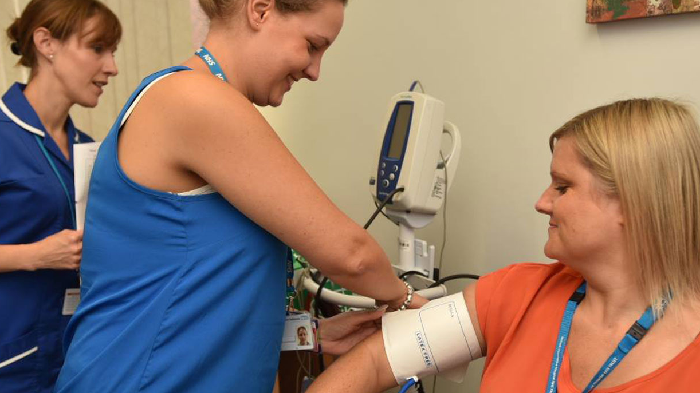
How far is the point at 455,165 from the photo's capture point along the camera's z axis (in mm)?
1576

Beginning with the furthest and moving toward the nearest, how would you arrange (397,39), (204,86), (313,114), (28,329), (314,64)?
(313,114)
(397,39)
(28,329)
(314,64)
(204,86)

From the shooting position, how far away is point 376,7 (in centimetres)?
216

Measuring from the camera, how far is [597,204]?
3.19 feet

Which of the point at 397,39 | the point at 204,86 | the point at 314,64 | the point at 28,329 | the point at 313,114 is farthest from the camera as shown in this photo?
the point at 313,114

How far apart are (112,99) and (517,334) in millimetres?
2451

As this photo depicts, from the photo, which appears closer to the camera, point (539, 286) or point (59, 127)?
point (539, 286)

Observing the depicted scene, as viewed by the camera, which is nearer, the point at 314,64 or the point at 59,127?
the point at 314,64

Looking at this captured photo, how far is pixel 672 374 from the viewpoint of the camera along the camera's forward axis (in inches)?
34.2

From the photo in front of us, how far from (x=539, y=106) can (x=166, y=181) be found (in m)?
1.04

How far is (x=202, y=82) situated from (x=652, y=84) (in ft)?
3.26

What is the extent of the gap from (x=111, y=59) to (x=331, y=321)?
3.32ft

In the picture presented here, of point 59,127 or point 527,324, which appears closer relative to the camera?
point 527,324

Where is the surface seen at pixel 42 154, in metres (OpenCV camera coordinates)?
(-0.75, -0.10, 1.59)

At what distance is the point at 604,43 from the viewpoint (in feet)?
4.66

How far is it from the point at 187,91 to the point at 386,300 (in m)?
0.51

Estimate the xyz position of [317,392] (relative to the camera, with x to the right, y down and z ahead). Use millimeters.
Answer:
(-55, 348, 1112)

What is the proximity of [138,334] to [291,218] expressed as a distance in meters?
0.28

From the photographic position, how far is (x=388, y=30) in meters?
2.12

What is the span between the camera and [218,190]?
2.97 feet

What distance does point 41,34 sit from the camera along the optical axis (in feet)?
5.37

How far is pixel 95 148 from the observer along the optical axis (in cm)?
128

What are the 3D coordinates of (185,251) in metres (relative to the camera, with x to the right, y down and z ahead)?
(-0.24, 0.08, 0.93)
